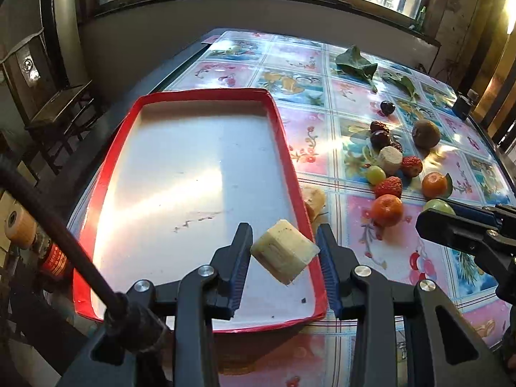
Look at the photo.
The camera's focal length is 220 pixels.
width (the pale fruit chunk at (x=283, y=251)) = 1.0 inches.
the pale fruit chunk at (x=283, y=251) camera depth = 4.1 inches.
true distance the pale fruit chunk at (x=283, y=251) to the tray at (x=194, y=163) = 6.5 inches.
